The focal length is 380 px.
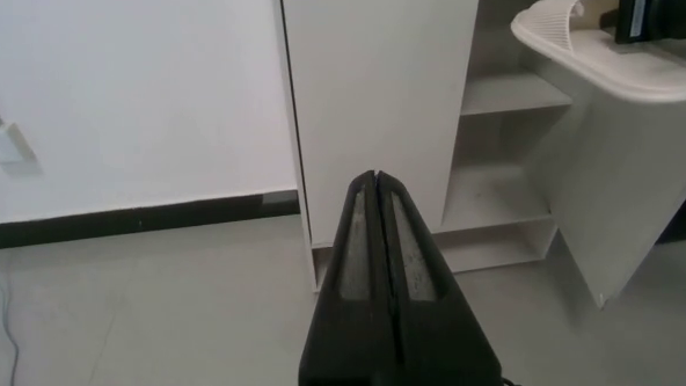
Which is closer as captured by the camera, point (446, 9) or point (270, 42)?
point (446, 9)

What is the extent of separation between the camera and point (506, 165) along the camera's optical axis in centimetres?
75.8

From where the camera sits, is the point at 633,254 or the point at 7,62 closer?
the point at 633,254

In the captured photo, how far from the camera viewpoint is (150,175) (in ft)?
2.452

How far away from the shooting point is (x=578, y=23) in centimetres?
35.6

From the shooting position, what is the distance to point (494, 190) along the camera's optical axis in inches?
27.97

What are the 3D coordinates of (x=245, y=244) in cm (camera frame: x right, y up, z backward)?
(-20.3, -10.5, -78.4)

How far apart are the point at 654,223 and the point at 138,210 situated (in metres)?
0.850

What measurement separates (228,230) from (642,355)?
2.555 ft

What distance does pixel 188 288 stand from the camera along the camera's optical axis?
0.713m

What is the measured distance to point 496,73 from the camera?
690 millimetres

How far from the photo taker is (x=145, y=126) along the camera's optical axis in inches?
27.29

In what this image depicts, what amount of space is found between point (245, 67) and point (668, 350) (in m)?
0.847

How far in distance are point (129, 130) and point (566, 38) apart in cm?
68.8

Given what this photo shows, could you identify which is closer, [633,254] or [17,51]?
[633,254]

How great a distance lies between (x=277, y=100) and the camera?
69.9 centimetres

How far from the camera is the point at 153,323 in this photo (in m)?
0.662

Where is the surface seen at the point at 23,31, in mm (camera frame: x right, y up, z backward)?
(-491, 248, -587)

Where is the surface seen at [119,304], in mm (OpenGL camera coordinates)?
(-410, -204, -691)

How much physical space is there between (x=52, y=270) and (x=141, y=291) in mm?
203

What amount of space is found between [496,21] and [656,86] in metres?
0.481
